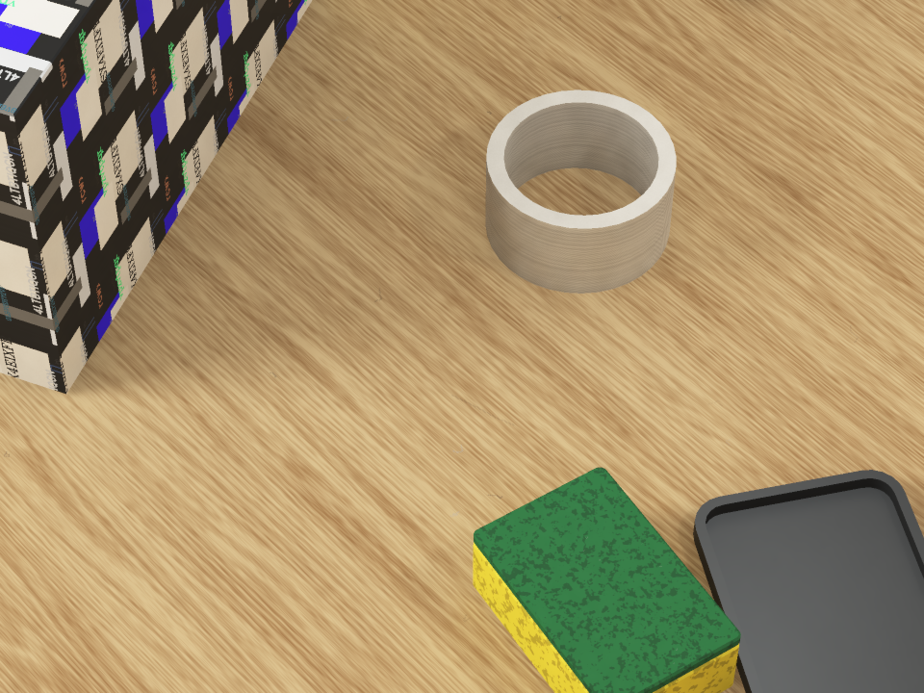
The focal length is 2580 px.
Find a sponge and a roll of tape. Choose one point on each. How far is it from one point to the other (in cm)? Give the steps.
Sponge: at (602, 596), depth ≈ 111.3 cm
Roll of tape: at (579, 144), depth ≈ 131.3 cm
Offset across the image ≈ 21.0 cm
Depth offset = 131.3 − 111.3 = 20.0 cm
Straight-line distance = √(offset across the image² + depth offset²) = √(21.0² + 20.0²) = 29.0 cm
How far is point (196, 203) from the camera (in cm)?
131.1
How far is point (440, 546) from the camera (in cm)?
117.8
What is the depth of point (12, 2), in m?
1.128
